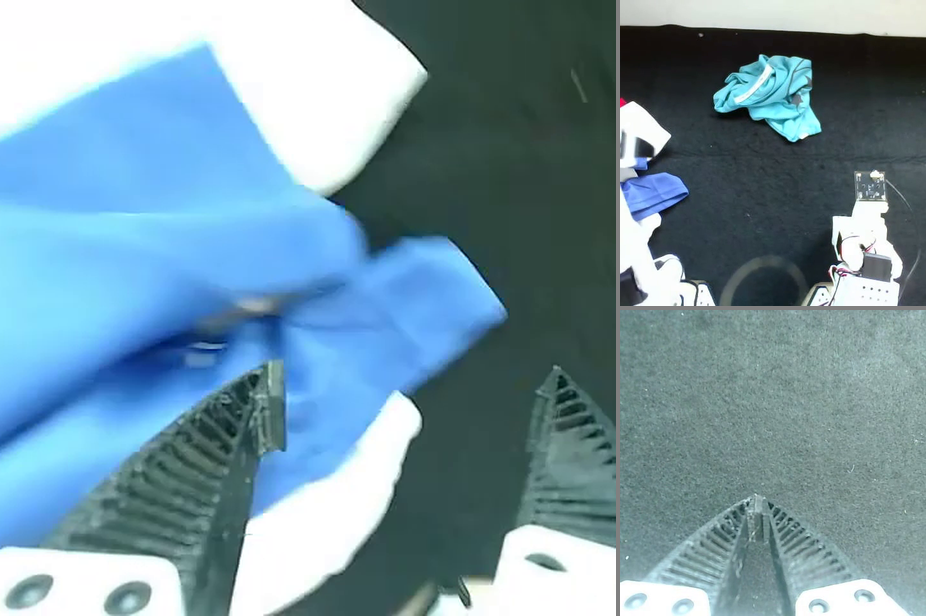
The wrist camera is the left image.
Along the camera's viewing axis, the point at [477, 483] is 25.8 cm out.
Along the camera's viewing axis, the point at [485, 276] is 24.7 cm out.
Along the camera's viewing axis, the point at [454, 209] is 24.7 cm out.
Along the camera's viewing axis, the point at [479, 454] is 25.7 cm out.
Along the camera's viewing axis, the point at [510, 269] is 24.5 cm out.
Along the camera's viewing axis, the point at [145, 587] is 7.3 cm out.
